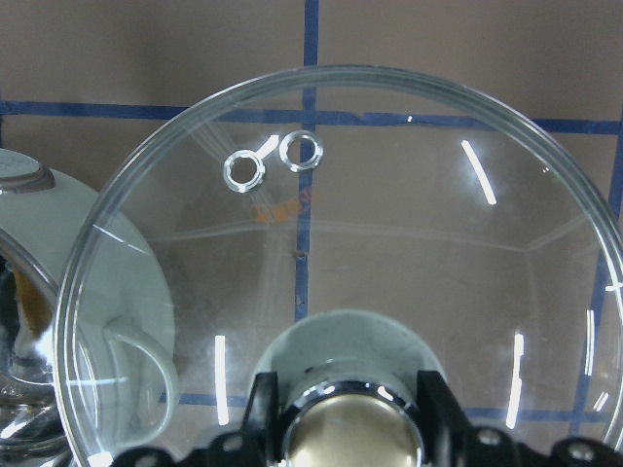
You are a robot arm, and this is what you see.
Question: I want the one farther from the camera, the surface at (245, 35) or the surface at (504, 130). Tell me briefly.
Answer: It would be the surface at (245, 35).

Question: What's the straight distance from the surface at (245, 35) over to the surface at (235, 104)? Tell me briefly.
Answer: 175 millimetres or so.

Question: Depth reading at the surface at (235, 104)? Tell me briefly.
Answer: The depth is 184 millimetres.

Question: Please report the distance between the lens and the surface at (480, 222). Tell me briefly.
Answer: About 351 millimetres.

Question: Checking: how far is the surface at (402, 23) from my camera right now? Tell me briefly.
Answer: It's about 326 millimetres away.

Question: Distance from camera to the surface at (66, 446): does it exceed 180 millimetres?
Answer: yes

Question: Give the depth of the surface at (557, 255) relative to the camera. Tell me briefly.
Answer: Maybe 351 millimetres.

